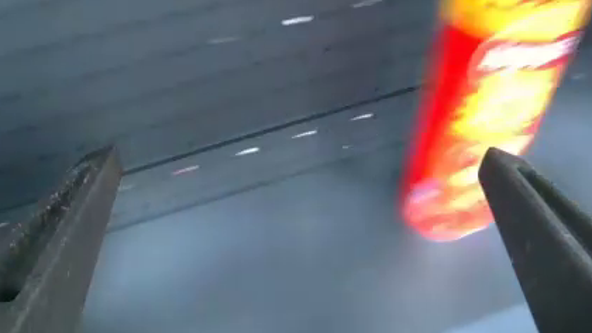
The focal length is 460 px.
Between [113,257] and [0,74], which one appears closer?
[0,74]

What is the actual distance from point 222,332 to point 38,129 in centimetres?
17.4

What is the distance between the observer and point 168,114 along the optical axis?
1.039 ft

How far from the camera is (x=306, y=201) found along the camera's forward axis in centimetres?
38.1

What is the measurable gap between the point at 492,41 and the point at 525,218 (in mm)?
163

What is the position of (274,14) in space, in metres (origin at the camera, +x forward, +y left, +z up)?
(0.300, 0.014, 0.094)

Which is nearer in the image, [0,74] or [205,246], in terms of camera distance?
[0,74]

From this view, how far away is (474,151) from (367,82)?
105 millimetres

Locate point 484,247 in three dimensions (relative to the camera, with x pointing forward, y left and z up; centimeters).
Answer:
(35.1, -13.6, -5.9)

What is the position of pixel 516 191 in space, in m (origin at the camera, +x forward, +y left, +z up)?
(0.111, -0.050, -0.006)

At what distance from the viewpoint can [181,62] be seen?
295mm

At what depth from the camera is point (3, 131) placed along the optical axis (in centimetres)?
27.7

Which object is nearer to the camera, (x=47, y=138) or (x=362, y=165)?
(x=47, y=138)

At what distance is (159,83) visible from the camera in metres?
0.30

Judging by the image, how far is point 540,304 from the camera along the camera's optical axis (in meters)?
0.10

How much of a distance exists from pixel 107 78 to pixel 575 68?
0.43 m

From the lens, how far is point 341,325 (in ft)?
1.01

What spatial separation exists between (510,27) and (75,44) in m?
0.23

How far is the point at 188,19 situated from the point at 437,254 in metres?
0.23

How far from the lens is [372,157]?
1.357 feet

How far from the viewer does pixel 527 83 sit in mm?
256
